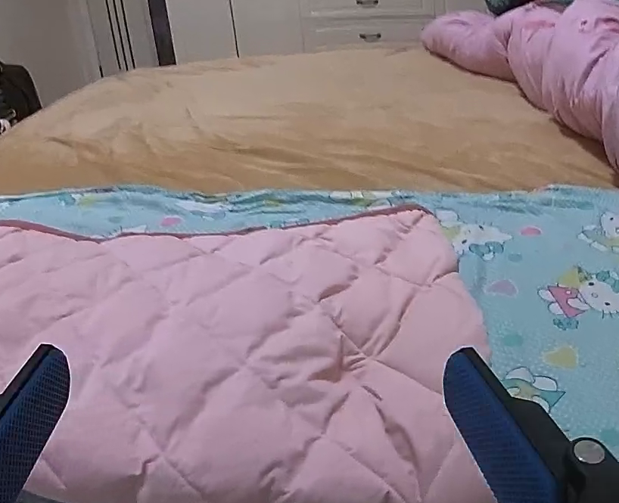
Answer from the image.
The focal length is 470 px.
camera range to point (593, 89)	67.2 cm
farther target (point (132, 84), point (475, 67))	Point (132, 84)
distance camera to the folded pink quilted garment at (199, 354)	28.9 cm
